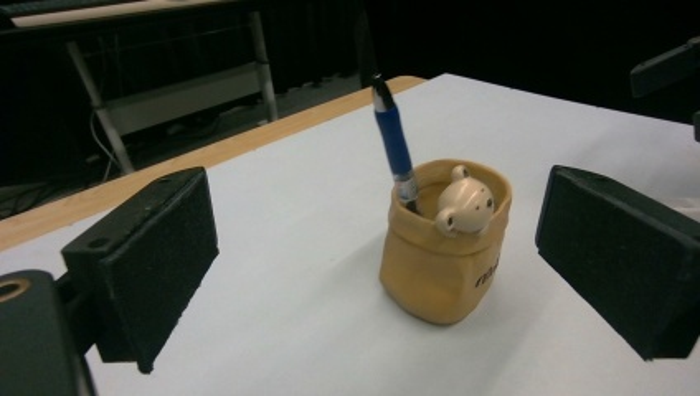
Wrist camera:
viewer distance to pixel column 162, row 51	181.5 centimeters
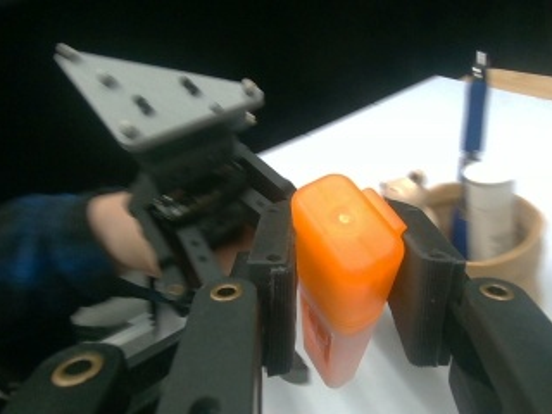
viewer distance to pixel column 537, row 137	37.7 centimeters
